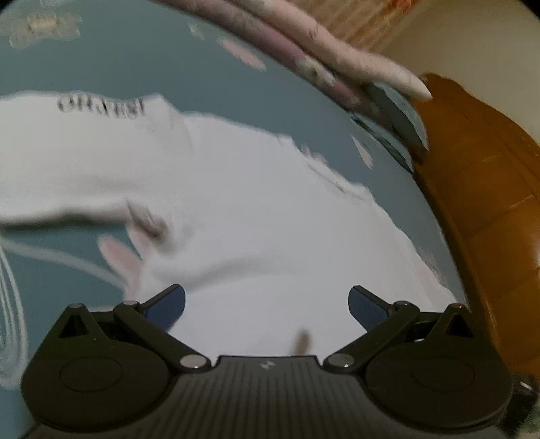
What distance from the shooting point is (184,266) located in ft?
0.524

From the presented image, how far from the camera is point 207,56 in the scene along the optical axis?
0.392 metres

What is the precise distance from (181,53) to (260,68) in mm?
247

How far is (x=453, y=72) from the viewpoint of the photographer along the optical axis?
109.8 centimetres

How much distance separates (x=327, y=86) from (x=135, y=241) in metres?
0.900

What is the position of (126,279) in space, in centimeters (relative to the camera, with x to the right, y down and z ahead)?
(-8.4, 3.1, 13.1)

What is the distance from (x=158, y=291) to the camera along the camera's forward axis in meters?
0.139

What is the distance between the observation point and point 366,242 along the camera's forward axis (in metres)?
0.339

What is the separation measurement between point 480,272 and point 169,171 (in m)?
0.957

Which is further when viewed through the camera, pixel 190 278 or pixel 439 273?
pixel 439 273

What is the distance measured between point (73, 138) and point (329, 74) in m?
0.887

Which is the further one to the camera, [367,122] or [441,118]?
[441,118]

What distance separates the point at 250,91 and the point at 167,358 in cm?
44.0

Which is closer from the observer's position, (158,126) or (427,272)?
(158,126)

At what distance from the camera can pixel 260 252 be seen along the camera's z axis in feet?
0.689

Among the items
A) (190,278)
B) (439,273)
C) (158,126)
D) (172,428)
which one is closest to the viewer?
(172,428)

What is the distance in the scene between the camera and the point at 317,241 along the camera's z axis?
267 millimetres

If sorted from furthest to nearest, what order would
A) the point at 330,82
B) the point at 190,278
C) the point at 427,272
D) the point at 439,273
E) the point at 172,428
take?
the point at 330,82 > the point at 439,273 > the point at 427,272 > the point at 190,278 > the point at 172,428

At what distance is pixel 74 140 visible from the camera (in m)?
0.146

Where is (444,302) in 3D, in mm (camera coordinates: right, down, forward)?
(403, 168, 447)

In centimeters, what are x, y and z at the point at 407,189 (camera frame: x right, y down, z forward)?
(48.4, -13.3, 76.4)

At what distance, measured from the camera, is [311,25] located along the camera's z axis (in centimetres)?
65.0

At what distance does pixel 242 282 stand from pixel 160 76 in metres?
0.283
